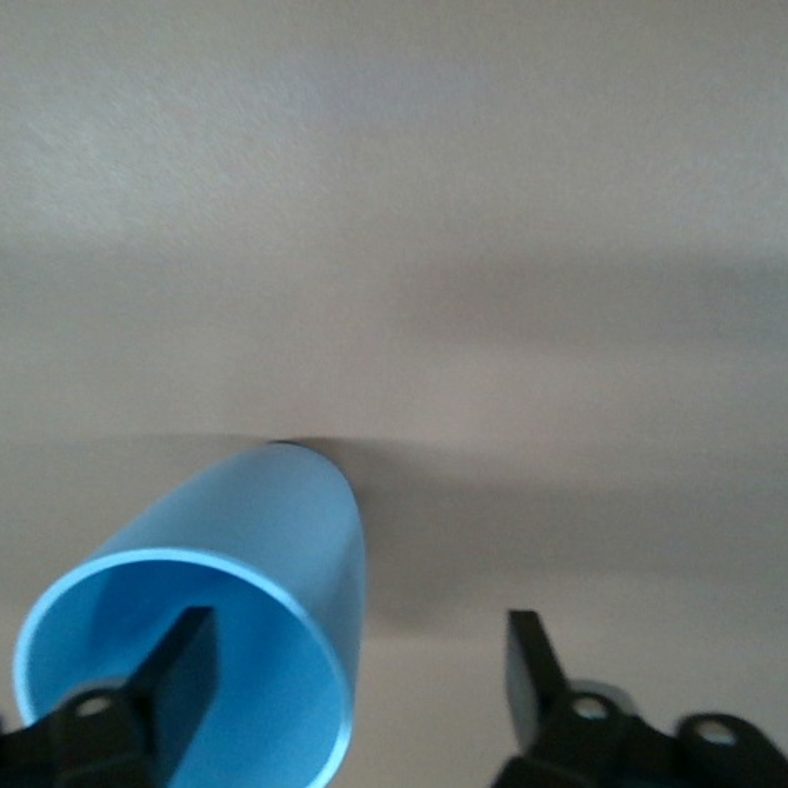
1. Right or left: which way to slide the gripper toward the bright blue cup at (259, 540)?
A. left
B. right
A. left
